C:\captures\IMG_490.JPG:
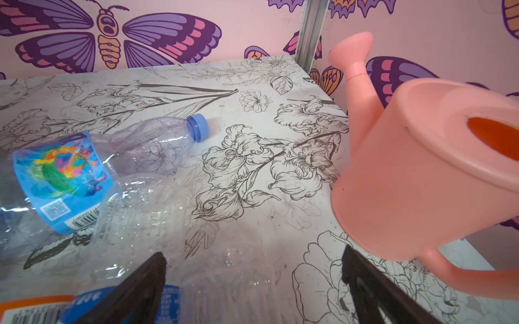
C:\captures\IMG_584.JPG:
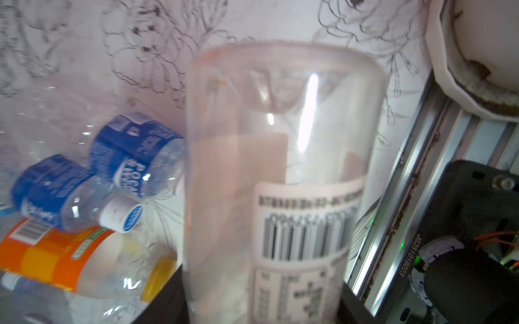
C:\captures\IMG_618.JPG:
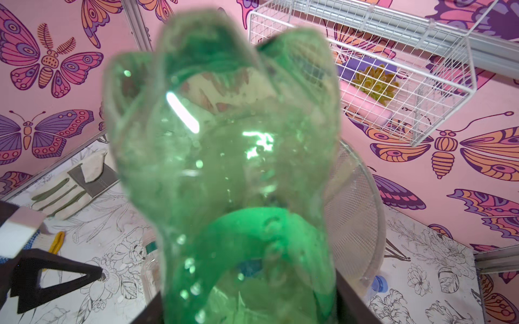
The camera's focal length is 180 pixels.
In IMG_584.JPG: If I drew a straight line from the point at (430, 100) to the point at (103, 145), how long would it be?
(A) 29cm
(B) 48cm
A
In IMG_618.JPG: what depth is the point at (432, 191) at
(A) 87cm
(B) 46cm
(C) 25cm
B
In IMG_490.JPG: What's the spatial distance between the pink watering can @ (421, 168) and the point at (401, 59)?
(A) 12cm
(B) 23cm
B
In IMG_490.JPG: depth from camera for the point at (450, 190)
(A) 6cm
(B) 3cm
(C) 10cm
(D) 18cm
C
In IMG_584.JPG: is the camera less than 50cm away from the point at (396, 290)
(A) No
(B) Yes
B
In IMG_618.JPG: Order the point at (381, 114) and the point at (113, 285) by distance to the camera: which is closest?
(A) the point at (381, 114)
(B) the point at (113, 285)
A
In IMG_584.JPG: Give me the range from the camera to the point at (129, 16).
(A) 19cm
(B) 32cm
A
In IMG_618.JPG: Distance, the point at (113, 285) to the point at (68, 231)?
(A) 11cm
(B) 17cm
B
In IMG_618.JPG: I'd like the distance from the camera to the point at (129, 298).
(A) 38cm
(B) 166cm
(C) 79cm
A
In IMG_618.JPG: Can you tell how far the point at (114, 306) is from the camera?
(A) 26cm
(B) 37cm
B
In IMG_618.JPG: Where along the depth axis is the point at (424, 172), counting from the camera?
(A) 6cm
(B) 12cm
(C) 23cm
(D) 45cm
D
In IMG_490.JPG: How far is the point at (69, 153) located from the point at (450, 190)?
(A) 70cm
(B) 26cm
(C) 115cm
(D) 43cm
B
